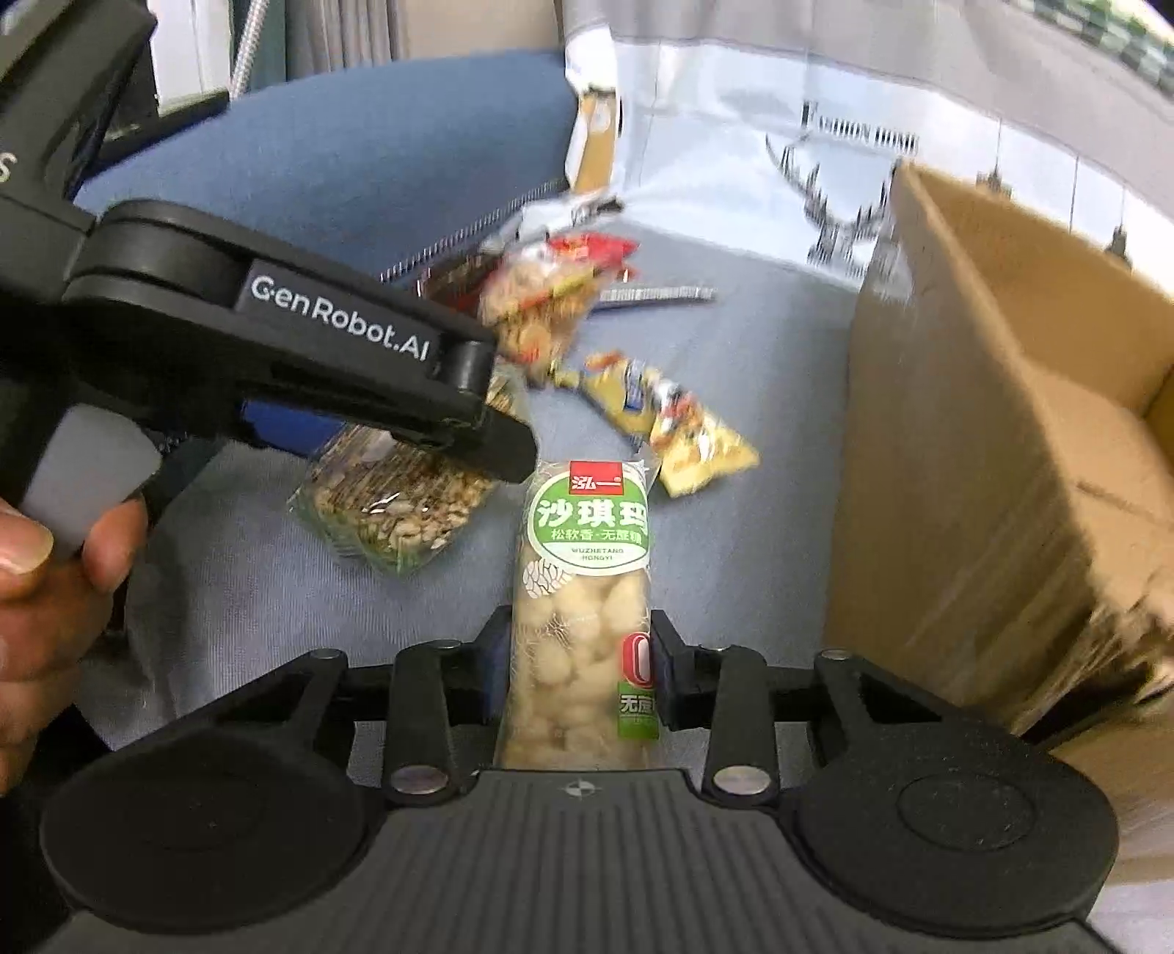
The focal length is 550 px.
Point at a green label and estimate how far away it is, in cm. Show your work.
Pixel: (592, 536)
Edges: (526, 527), (647, 518)
Size in pixels = √((647 − 526)² + (527 − 518)²) = 121 px
Real size ≈ 3.3 cm
Distance = focal length × real size / size in pixels = 550 × 3.3 / 121 = 15.0 cm
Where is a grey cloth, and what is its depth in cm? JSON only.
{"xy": [771, 456], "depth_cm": 25.5}
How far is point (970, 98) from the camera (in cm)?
33.6
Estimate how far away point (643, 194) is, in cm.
51.0
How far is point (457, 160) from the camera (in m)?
0.32
